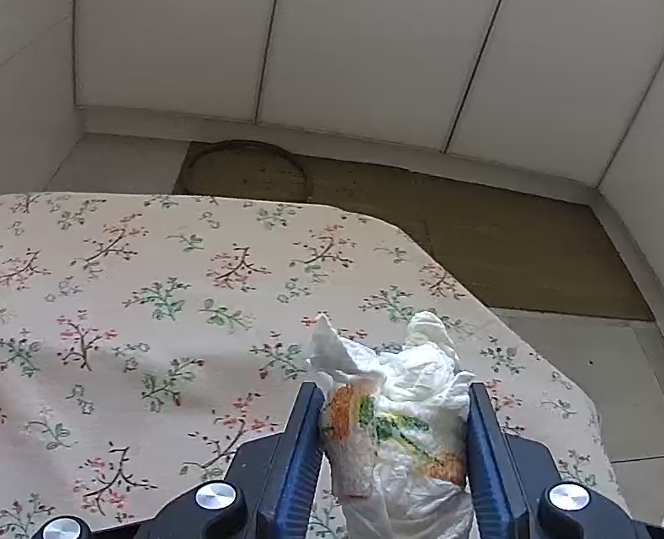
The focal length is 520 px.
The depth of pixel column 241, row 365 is 374 millimetres.
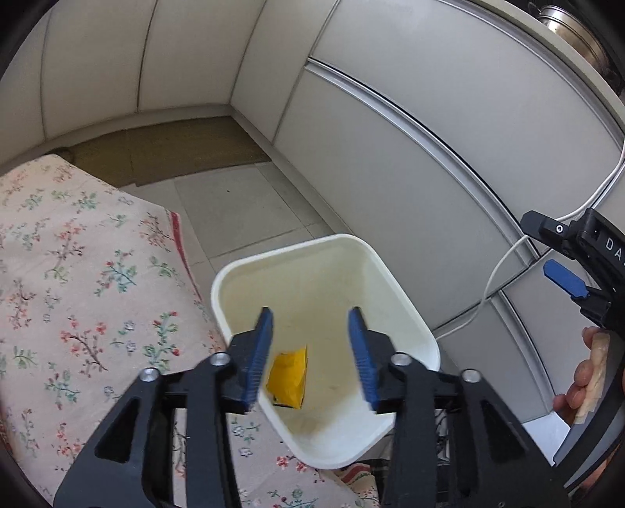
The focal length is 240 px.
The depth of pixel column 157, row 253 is 205 millimetres.
